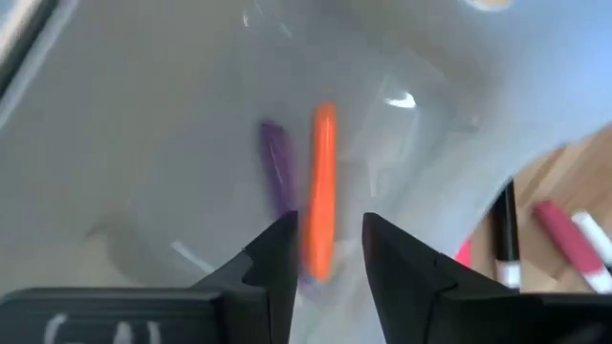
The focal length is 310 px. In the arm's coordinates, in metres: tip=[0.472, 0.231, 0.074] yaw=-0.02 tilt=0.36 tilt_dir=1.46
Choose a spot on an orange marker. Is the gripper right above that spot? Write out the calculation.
Orange marker: pixel (323, 182)
Spot straight below the gripper: (327, 216)
Offset right in the picture ~ -0.001 m
Offset up in the picture ~ 0.017 m
Picture right, in the arm's axes = (cos(yaw), sin(yaw)) = (cos(-0.02), sin(-0.02)) = (1.000, -0.020)
Picture up, in the arm's axes = (-sin(yaw), cos(yaw)) = (0.020, 1.000)
Move = offset right * picture right + offset up * picture up = -0.001 * (1.000, -0.020) + 0.017 * (0.020, 1.000) = (-0.001, 0.017) m
New position = tip + move = (0.472, 0.231) + (-0.001, 0.017) = (0.471, 0.248) m
Length of the move = sqrt((-0.001)**2 + 0.017**2) = 0.017 m
Lined up (within 0.02 m)? 0.017 < 0.02, so yes
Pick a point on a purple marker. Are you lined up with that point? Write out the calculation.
Purple marker: pixel (277, 167)
Spot straight below the gripper: (327, 216)
Offset right in the picture ~ -0.023 m
Offset up in the picture ~ 0.024 m
Picture right, in the arm's axes = (cos(yaw), sin(yaw)) = (cos(-0.02), sin(-0.02)) = (1.000, -0.020)
Picture up, in the arm's axes = (-sin(yaw), cos(yaw)) = (0.020, 1.000)
Move = offset right * picture right + offset up * picture up = -0.023 * (1.000, -0.020) + 0.024 * (0.020, 1.000) = (-0.023, 0.024) m
New position = tip + move = (0.472, 0.231) + (-0.023, 0.024) = (0.449, 0.255) m
Length of the move = sqrt((-0.023)**2 + 0.024**2) = 0.033 m
Lined up (within 0.02 m)? 0.033 >= 0.02, so no
